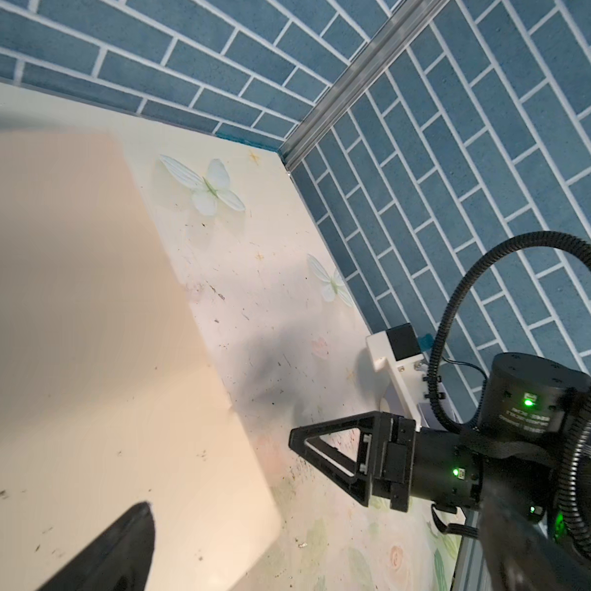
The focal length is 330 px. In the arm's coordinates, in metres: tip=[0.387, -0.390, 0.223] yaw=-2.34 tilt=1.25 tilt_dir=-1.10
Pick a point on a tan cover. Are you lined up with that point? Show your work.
Tan cover: at (33, 333)
Where the gripper would land if it went straight down: (83, 557)
Error right in the picture ≈ -0.080 m
Error up in the picture ≈ 0.124 m
Picture right, in the arm's axes = (cos(yaw), sin(yaw)) = (cos(-2.34), sin(-2.34)) = (-0.696, -0.718)
Picture up, in the arm's axes = (-sin(yaw), cos(yaw)) = (0.718, -0.696)
Move = error right × picture right + error up × picture up = -0.080 × (-0.696, -0.718) + 0.124 × (0.718, -0.696) = (0.145, -0.029) m
Goal = tip + move = (0.387, -0.390) + (0.145, -0.029) = (0.532, -0.419) m
Length of the move = √(0.145² + (-0.029)²) = 0.148 m
Lined up (within 0.02 m)? 0.148 ≥ 0.02, so no
